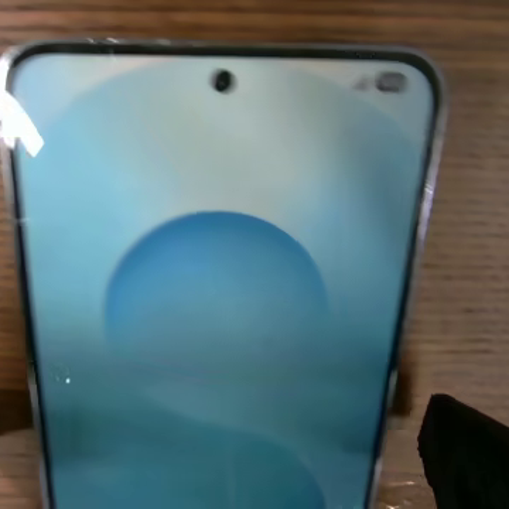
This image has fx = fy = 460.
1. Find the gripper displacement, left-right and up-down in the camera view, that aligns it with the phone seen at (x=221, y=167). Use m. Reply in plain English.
Translate 0.003 m to the right and 0.051 m up.
